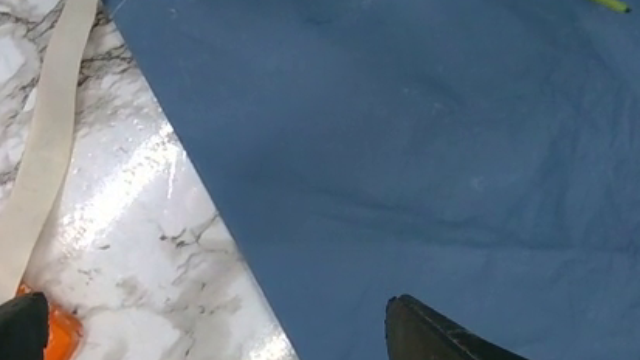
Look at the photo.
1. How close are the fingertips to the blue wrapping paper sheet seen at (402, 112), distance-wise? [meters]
0.221 metres
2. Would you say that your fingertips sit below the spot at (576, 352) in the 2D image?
no
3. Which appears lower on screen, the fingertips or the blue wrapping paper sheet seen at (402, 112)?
the fingertips
